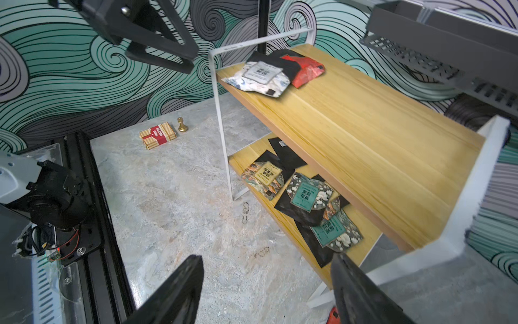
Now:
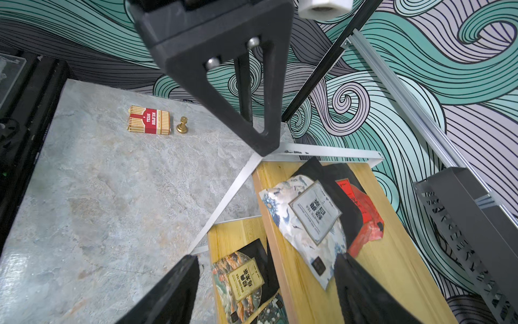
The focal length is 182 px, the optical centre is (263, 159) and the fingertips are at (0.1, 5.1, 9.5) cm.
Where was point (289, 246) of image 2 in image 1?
[251, 94]
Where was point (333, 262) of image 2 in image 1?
[280, 88]
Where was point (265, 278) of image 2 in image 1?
[282, 167]
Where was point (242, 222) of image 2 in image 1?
[250, 147]
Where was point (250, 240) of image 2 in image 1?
[260, 153]
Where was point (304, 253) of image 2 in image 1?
[260, 91]
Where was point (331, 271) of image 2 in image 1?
[280, 92]
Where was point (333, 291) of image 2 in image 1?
[285, 100]
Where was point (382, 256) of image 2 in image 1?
[330, 83]
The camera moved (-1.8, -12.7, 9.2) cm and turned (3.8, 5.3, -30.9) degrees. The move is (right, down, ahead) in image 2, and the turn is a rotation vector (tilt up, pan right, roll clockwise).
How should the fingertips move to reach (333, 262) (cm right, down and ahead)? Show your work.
Match in image 1: (280, 88)
Lens distortion: small, but non-square pixels can throw off triangulation
Depth ≈ 14.8 cm
Right of the camera ≈ 5.7 cm
Down from the camera ≈ 7.8 cm
Offset = (right, down, depth) − fingertips = (5.7, 7.8, 14.8) − (0.1, 5.1, 9.5) = (5.6, 2.7, 5.3) cm
Would the fingertips close on that exact spot? no
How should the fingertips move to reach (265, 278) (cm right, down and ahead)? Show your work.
Match in image 1: (282, 167)
Lens distortion: small, but non-square pixels can throw off triangulation
Depth ≈ 28.9 cm
Right of the camera ≈ 0.4 cm
Down from the camera ≈ 17.5 cm
Offset = (right, down, depth) − fingertips = (0.4, 17.5, 28.9) − (0.1, 5.1, 9.5) = (0.3, 12.4, 19.4) cm
Would the fingertips close on that exact spot? no
